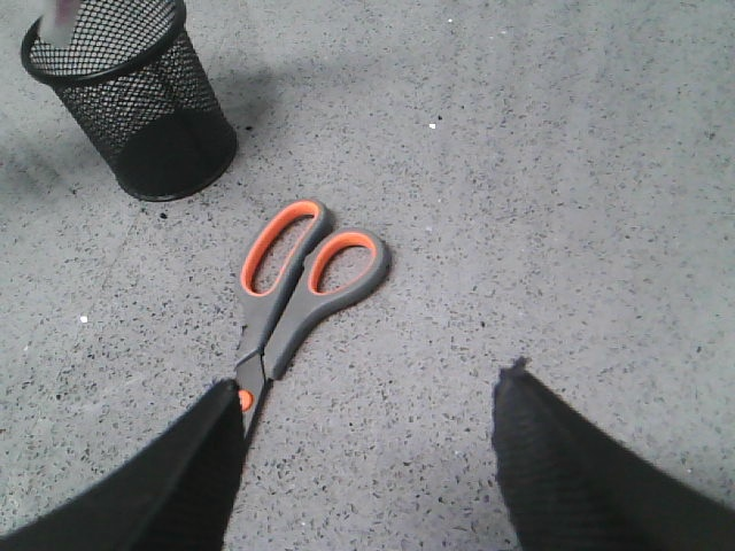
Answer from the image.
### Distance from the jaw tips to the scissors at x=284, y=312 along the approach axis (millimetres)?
160 millimetres along the approach axis.

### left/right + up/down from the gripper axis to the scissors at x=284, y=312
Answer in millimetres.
It's 43 millimetres left and 52 millimetres down in the gripper's frame.

